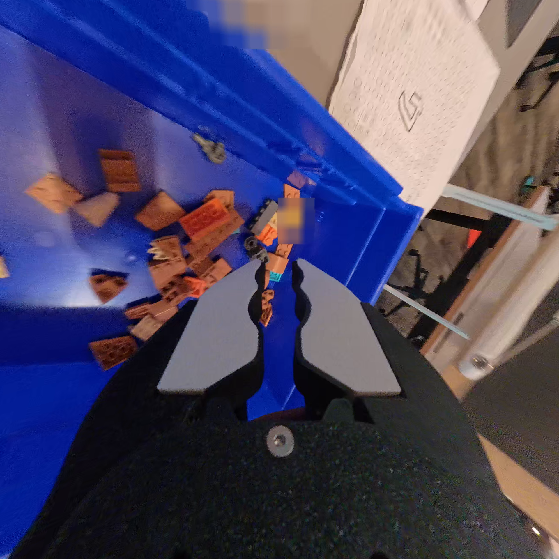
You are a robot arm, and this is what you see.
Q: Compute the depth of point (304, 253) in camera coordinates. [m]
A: Roughly 0.225 m.
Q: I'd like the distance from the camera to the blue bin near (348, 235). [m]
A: Roughly 0.193 m.
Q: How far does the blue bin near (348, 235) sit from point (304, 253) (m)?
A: Roughly 0.046 m.
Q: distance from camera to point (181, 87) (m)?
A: Roughly 0.101 m.
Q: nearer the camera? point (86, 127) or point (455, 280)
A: Point (86, 127).
